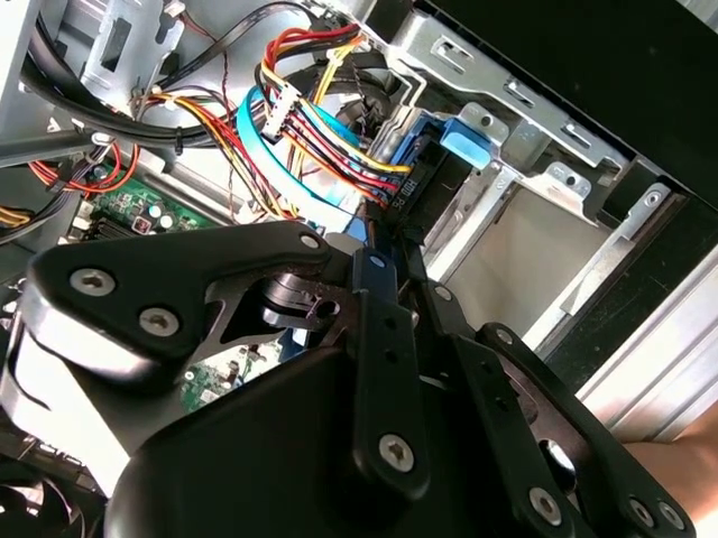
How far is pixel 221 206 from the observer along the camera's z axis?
0.315 m

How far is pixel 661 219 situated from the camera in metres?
0.143

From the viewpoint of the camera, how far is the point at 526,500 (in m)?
0.065

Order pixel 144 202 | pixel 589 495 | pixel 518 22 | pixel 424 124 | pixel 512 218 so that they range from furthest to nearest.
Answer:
pixel 144 202, pixel 512 218, pixel 424 124, pixel 518 22, pixel 589 495

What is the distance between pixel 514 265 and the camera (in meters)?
0.246

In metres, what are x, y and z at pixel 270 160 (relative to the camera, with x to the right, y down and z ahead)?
(-0.029, -0.036, 0.150)

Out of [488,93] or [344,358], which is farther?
[488,93]

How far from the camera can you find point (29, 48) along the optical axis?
17.2cm

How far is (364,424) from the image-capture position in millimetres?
65

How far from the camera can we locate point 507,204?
30.2 cm

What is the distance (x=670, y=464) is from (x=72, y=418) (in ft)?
1.491

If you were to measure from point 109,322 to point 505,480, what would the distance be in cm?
6.4

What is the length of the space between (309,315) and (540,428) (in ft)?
0.201

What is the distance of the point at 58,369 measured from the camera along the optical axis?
0.214 feet

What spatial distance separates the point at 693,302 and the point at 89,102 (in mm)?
425

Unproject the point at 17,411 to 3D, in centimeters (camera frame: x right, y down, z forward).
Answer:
(-5.9, 2.5, 7.6)

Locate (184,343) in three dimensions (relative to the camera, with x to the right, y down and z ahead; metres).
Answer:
(-0.027, 0.012, 0.068)

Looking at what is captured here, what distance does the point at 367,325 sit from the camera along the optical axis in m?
0.088

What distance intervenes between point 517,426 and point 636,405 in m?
0.370

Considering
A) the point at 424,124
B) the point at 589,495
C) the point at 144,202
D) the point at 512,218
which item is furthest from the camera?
the point at 144,202

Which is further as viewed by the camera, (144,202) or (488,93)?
(144,202)

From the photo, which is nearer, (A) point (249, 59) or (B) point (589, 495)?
(B) point (589, 495)
